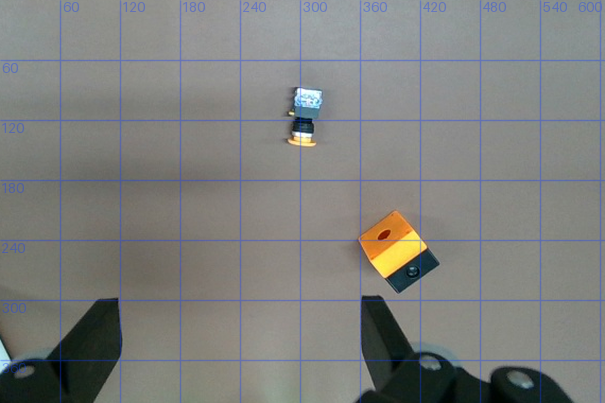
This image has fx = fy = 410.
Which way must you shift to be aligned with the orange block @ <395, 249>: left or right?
The orange block @ <395, 249>? right.

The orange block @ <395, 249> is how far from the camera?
Somewhere near 21.1 inches.

